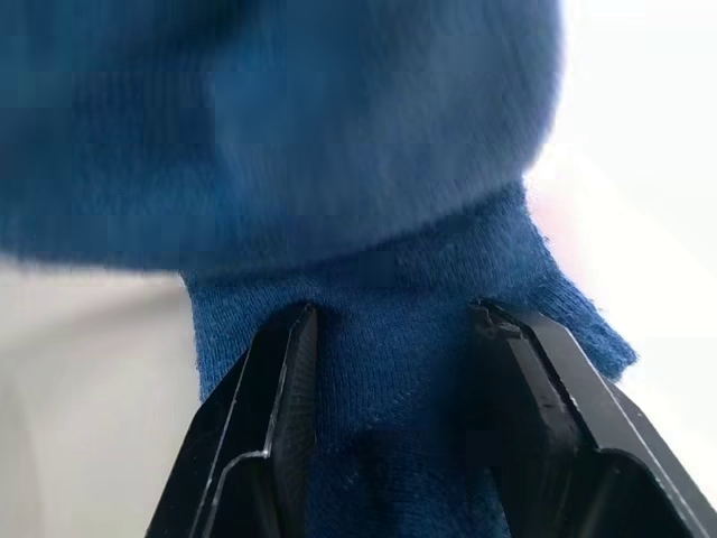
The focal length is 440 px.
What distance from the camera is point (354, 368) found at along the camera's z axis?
0.092 metres

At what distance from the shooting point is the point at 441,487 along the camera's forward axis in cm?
8.6

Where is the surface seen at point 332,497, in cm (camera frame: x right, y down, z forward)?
(-0.4, 4.5, 8.7)

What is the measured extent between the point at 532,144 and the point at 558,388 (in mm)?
41

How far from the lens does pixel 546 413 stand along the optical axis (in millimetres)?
61

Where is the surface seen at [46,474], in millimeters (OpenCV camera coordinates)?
(-66, 45, 95)

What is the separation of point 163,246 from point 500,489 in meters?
0.070

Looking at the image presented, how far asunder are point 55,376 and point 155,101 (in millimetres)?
76

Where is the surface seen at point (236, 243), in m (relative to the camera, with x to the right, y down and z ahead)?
(-0.021, -0.004, 0.080)

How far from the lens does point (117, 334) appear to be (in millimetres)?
107

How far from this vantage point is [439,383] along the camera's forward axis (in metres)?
0.092

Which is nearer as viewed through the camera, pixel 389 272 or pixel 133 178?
pixel 133 178

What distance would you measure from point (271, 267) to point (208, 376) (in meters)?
0.026

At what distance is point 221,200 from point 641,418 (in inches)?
2.71

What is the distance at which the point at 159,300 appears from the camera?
0.111 metres

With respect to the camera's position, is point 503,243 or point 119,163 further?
point 503,243

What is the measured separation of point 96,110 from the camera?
61 mm

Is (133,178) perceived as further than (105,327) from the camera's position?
No

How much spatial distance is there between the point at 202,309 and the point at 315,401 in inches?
1.19

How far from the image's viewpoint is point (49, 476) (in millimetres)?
95

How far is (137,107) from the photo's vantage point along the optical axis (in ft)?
0.201
